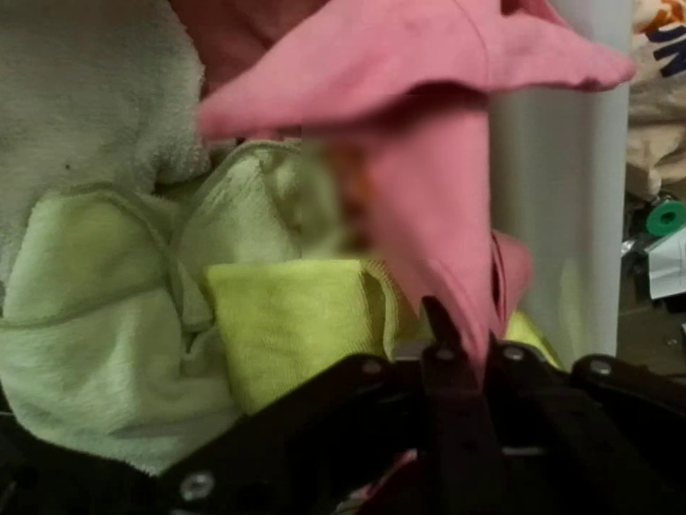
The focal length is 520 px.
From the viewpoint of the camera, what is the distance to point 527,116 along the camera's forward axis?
262 mm

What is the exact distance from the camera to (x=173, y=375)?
0.272 meters

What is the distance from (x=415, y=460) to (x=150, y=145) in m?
0.214

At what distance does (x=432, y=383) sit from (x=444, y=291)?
0.039m

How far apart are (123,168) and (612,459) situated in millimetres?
247

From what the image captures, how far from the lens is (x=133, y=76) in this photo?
0.827 ft

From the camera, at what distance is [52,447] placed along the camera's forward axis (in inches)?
79.28

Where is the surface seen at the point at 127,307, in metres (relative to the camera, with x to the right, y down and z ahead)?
(-0.106, 0.025, 0.260)

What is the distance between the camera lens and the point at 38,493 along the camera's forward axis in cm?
217.9

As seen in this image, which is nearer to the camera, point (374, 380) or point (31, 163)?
point (374, 380)

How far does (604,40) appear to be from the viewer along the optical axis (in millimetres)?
183

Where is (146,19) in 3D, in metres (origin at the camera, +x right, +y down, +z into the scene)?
(-0.089, -0.108, 0.241)

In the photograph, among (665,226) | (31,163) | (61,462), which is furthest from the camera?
(61,462)

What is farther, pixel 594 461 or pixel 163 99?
pixel 163 99

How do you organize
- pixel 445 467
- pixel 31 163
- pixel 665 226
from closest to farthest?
pixel 445 467 < pixel 31 163 < pixel 665 226

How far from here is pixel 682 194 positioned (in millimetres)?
623

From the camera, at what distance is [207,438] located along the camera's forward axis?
30.9 centimetres

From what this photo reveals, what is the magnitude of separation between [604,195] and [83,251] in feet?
0.761

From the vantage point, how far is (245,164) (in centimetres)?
27.2

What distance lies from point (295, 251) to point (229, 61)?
101 millimetres

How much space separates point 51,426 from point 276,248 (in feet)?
0.461

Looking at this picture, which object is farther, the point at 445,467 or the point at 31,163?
the point at 31,163

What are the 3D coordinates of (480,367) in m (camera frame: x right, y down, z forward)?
(0.035, 0.028, 0.134)
